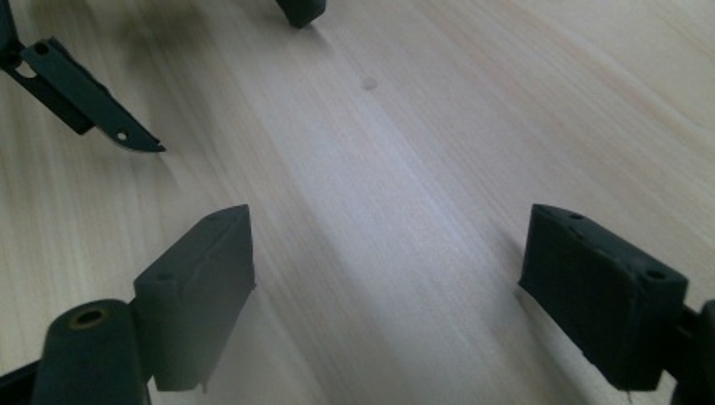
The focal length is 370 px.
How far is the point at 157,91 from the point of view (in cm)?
14.9

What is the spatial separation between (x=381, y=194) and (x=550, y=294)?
57 mm

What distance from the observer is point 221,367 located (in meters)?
0.10

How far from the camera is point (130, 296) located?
114mm

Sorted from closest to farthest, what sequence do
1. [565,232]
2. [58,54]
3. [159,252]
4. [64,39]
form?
[565,232] < [58,54] < [159,252] < [64,39]

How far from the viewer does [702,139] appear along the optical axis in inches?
4.64

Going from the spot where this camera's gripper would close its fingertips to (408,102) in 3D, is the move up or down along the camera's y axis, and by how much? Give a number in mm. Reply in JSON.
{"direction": "up", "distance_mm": 43}

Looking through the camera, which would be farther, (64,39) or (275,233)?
(64,39)

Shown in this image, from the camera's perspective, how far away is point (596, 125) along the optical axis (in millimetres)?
123

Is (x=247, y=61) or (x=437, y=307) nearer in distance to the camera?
(x=437, y=307)

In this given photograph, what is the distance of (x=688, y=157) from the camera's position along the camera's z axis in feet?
0.38

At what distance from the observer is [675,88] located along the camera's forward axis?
0.13 meters

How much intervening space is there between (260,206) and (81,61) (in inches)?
4.57

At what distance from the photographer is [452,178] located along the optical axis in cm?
12.0

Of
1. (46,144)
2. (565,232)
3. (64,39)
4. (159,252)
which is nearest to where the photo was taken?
(565,232)

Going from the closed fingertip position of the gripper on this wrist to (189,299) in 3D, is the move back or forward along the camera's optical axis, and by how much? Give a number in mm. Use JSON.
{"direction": "back", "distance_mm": 51}

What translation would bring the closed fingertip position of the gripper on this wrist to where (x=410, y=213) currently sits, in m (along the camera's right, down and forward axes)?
(0.008, -0.003, 0.004)

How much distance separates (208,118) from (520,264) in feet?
0.40

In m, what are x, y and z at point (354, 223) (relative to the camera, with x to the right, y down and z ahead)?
(-0.001, 0.007, 0.117)

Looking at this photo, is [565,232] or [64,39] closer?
[565,232]

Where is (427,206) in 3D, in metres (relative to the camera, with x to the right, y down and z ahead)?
(0.022, 0.002, 0.117)

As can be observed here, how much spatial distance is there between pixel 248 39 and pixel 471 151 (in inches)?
4.13

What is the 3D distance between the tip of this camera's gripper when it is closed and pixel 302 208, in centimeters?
2.8

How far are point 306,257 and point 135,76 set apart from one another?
4.40 inches

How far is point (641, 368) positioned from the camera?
0.205ft

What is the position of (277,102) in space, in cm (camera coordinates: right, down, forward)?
(-3.0, -3.8, 14.0)
